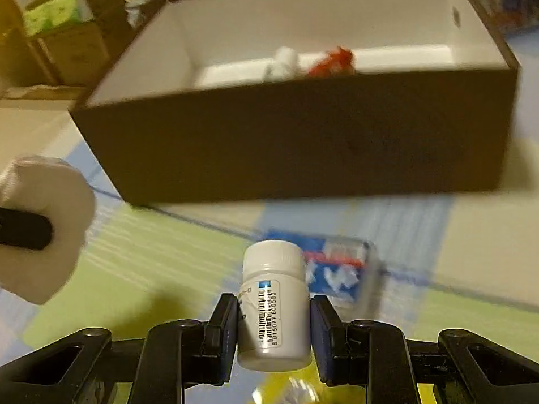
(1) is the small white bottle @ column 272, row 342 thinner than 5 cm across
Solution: Yes.
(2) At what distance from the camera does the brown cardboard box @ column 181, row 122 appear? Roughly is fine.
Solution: 30 cm.
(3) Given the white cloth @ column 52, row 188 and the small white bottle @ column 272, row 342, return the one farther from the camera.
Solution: The white cloth.
